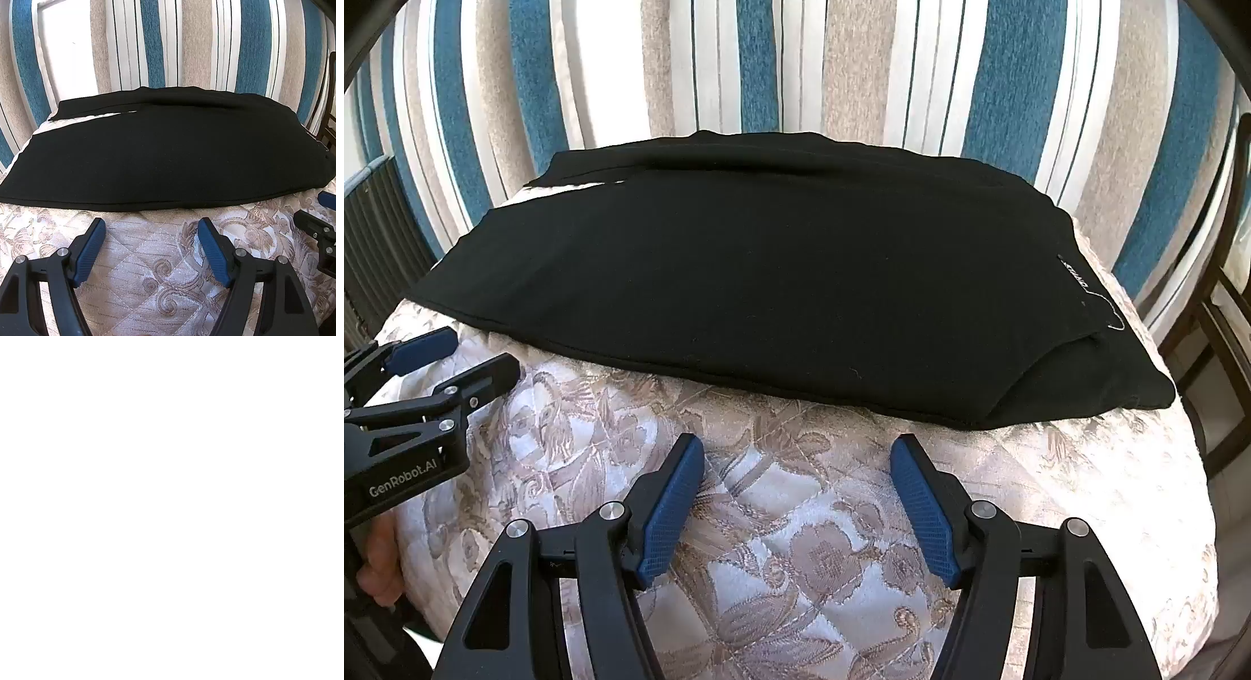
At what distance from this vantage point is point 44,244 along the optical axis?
0.292 feet

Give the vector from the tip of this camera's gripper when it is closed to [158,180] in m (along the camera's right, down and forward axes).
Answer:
(0.006, -0.031, 0.008)

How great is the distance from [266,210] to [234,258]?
0.081m

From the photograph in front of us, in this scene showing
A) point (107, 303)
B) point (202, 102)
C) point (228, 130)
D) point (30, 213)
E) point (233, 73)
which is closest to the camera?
point (107, 303)

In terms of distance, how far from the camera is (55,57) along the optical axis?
0.375 metres

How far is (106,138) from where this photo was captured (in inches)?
7.24

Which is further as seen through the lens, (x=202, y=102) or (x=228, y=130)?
(x=202, y=102)

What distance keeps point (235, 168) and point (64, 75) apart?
644 millimetres

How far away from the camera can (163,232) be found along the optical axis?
4.34 inches

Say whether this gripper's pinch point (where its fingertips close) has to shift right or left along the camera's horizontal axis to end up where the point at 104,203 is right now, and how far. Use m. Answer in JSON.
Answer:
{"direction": "left", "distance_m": 0.037}

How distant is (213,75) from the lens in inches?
19.10

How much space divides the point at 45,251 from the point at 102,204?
2.55 inches

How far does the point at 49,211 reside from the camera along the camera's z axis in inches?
4.47

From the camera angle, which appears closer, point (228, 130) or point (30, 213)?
point (30, 213)

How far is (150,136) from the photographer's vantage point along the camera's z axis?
184 mm

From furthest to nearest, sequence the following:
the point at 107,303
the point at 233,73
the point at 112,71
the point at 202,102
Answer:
the point at 233,73, the point at 112,71, the point at 202,102, the point at 107,303

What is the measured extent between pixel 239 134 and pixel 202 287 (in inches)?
6.92

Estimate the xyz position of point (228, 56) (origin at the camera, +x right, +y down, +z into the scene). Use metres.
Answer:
(0.240, -0.424, 0.465)

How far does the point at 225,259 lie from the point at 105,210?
94mm

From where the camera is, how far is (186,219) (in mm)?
119

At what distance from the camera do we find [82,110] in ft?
0.885

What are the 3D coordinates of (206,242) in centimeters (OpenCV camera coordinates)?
(2.6, 4.7, 9.2)

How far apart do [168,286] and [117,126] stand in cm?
19.4

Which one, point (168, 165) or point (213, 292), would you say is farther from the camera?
point (168, 165)

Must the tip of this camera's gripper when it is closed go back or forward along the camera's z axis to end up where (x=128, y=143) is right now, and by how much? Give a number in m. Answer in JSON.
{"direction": "forward", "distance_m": 0.048}

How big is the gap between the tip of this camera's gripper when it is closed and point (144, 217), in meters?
0.010

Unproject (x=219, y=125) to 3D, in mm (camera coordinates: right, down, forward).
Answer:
(70, -58, 204)
